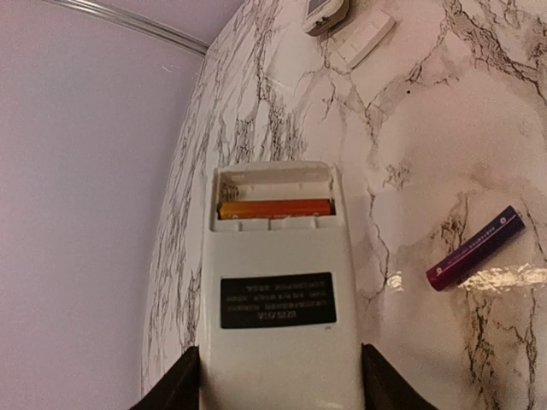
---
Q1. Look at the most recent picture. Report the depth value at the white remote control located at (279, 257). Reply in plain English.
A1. It's 9.6 centimeters away.

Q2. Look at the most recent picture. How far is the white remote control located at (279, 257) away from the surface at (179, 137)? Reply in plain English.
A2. It comes to 62.2 centimeters.

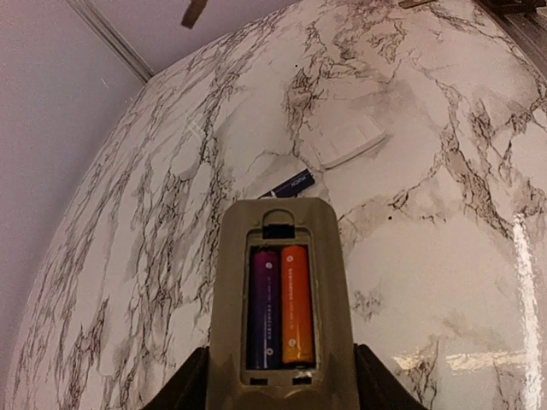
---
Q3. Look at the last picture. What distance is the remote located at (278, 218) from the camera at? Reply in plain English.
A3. The camera is 11.2 centimeters from the remote located at (278, 218).

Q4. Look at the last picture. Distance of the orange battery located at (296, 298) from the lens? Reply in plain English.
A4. Estimated at 9.0 centimeters.

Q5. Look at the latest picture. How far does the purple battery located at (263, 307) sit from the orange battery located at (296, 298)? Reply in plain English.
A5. Best guess: 1.1 centimeters.

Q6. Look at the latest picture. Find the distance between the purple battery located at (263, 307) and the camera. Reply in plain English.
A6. I'd say 9.0 centimeters.

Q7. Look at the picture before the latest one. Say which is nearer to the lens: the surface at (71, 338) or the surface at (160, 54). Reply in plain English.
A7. Going with the surface at (71, 338).

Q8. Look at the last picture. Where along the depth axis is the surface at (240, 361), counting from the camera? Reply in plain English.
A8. It's 7.8 centimeters away.

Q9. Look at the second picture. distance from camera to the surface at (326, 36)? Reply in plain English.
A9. The depth is 30.4 centimeters.

